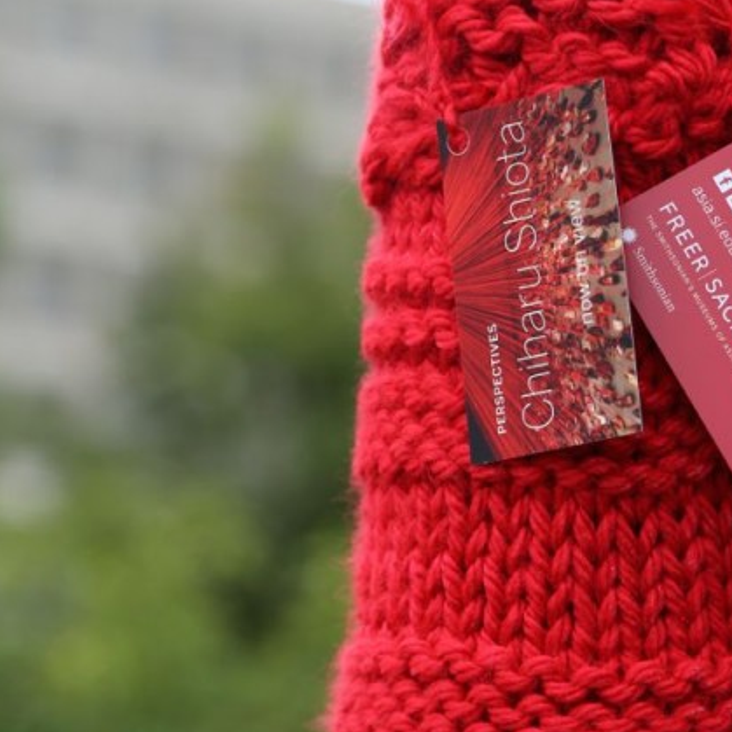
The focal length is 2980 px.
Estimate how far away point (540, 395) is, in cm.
67.3
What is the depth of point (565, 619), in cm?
67.2
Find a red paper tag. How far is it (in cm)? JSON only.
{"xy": [538, 275], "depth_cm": 67.8}
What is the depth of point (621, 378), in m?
0.668
